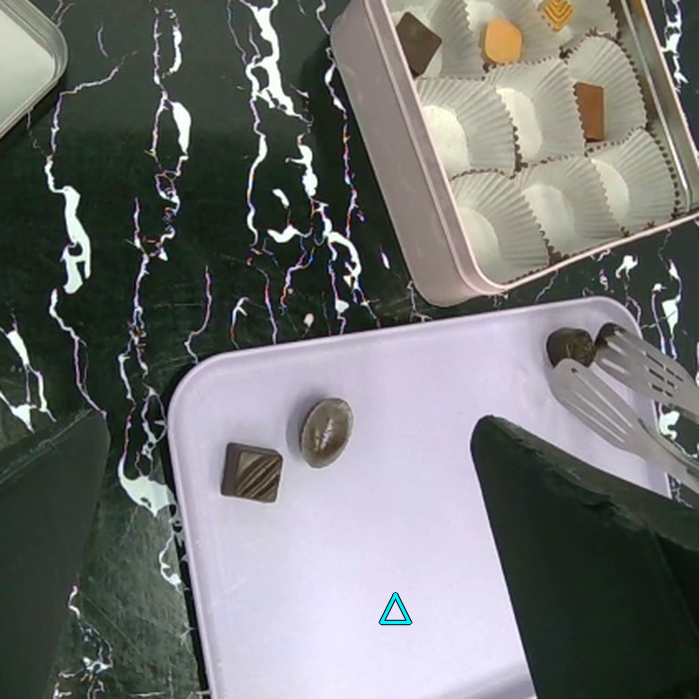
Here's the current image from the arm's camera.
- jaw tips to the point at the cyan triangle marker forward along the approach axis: 3.8 centimetres
